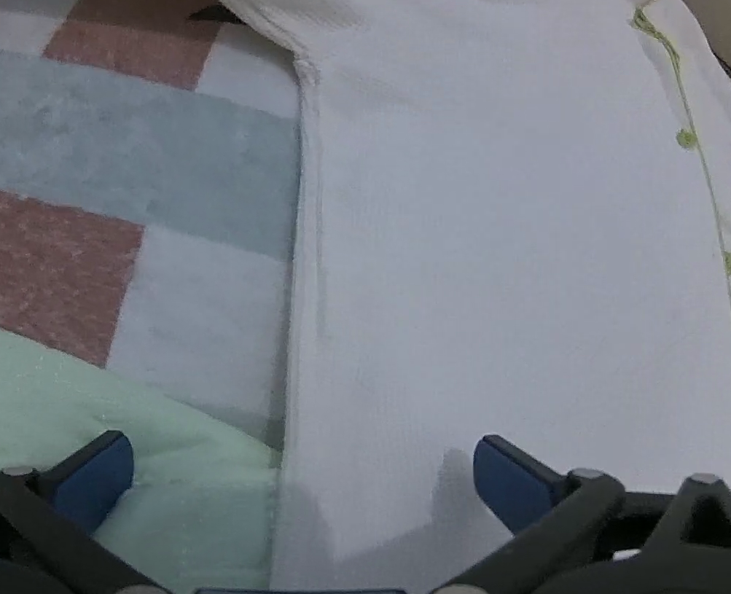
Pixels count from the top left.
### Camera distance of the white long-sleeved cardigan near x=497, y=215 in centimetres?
Close to 19.5 centimeters.

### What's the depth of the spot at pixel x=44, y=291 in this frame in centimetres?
Looks like 12.8 centimeters.

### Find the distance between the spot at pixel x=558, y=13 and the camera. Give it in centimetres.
The camera is 28.1 centimeters from the spot at pixel x=558, y=13.

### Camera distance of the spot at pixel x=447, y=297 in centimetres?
The camera is 17.3 centimeters from the spot at pixel x=447, y=297.

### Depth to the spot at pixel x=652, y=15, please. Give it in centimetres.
Somewhere near 36.8 centimeters.

